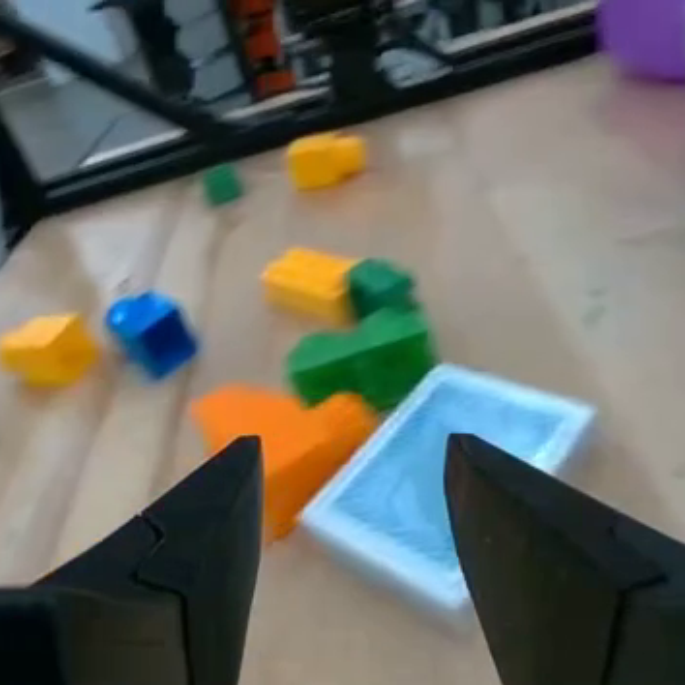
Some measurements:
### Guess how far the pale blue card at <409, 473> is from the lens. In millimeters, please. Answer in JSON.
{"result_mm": 222}

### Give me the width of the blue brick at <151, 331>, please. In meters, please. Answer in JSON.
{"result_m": 0.04}

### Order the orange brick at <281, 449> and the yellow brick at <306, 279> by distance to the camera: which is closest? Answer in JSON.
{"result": "orange brick"}

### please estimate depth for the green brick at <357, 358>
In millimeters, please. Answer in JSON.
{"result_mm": 264}

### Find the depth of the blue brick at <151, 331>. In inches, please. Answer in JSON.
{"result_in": 13}

